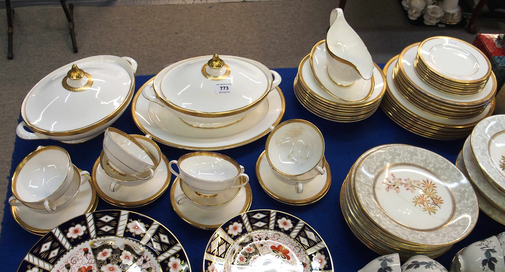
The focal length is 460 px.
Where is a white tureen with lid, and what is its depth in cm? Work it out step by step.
Location: (211, 89)
Edge pixels: (143, 95), (279, 83)
Size in the image = sqrt((279 - 143)^2 + (95 - 83)^2) = 137 px
Real size: about 28.5 cm
Distance = focal length * real size / size in the image = 460 * 28.5 / 137 = 95.7 cm
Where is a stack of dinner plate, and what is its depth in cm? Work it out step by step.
Location: (408, 202)
Edge pixels: (342, 186), (477, 218)
Size in the image = sqrt((477 - 342)^2 + (218 - 186)^2) = 139 px
Real size: about 25.3 cm
Distance = focal length * real size / size in the image = 460 * 25.3 / 139 = 83.7 cm
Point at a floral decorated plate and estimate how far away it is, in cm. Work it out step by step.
Location: (266, 245)
Edge pixels: (207, 244), (327, 247)
Size in the image = sqrt((327 - 207)^2 + (247 - 244)^2) = 120 px
Real size: about 20.6 cm
Distance = focal length * real size / size in the image = 460 * 20.6 / 120 = 79.0 cm
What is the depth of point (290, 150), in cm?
94.4
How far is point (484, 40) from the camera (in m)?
1.118
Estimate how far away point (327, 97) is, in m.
1.013
